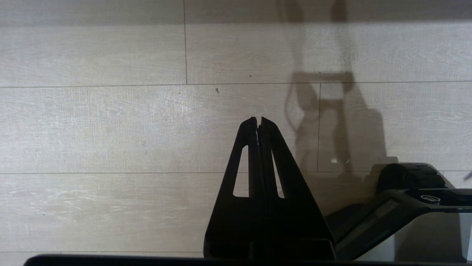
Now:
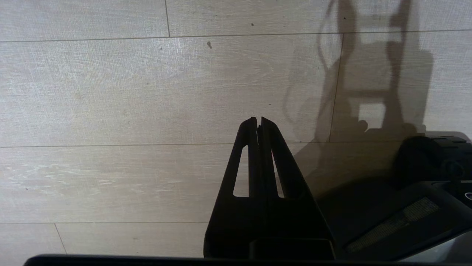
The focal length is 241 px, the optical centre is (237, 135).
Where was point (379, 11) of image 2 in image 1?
[345, 67]
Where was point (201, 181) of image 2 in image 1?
[205, 208]
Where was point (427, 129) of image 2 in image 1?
[399, 160]
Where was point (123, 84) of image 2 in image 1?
[146, 119]
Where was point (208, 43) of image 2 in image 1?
[216, 89]
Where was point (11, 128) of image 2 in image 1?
[46, 156]
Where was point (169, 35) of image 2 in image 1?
[186, 83]
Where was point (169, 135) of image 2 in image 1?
[179, 164]
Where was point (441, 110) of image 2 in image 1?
[408, 144]
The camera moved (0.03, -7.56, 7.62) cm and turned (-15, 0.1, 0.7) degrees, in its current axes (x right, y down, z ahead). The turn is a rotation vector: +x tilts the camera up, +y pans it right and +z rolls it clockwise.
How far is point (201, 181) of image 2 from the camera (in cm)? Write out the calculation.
Same point in image 1: (205, 208)
Lens distortion: small
Without the rotation = (205, 208) rotated by (15, -0.1, -0.7) degrees = (206, 143)
Shift in y = 143 − 181 = -38 px
Pixels from centre = 143 − 135 = 8 px
Depth = (focal length × move down − pixels from centre × move ahead) / shift = (241 × (-7.56) − 8 × 7.62) / (-38) = (-1821.96 − 60.96) / (-38) = -1882.92 / (-38) = 49.6 cm
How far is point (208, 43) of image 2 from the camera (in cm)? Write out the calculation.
Same point in image 1: (216, 89)
Lens distortion: small
Without the rotation = (216, 89) rotated by (15, -0.1, -0.7) degrees = (213, 19)
Shift in y = 19 − 43 = -24 px
Pixels from centre = 19 − 135 = -116 px
Depth = (focal length × move down − pixels from centre × move ahead) / shift = (241 × (-7.56) − (-116) × 7.62) / (-24) = (-1821.96 − (-883.92)) / (-24) = -938.04 / (-24) = 39.1 cm
